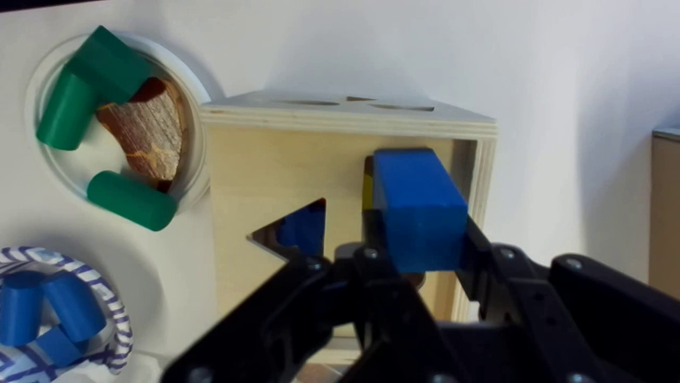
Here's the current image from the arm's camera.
Operator: Do you think point (373, 340) or the wooden box at (275, 170) is closer to the camera?
Options: the wooden box at (275, 170) | point (373, 340)
Robot: point (373, 340)
Operator: how far is the table at (558, 64) from the wooden box at (275, 170) in real life
Options: 94.0 cm | 12.8 cm | 48.4 cm | 24.9 cm
Robot: 24.9 cm
Operator: please estimate depth for the table at (558, 64)
Options: 7.3 cm | 62.8 cm | 14.9 cm | 30.6 cm
Robot: 30.6 cm
